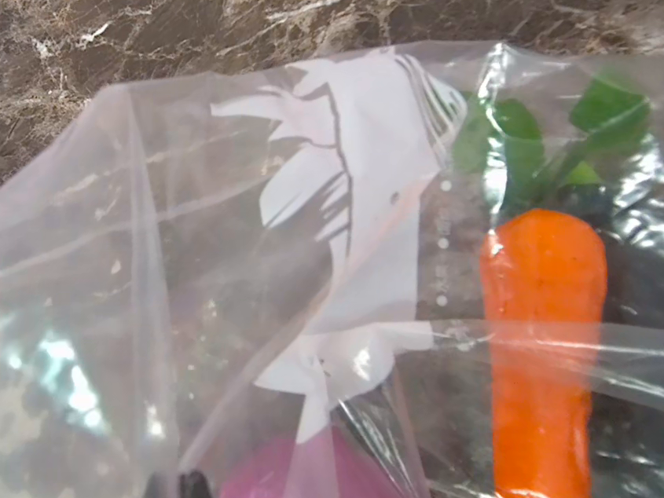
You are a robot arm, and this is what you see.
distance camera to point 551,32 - 29.5 cm
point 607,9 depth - 29.4 cm
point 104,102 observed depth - 31.9 cm
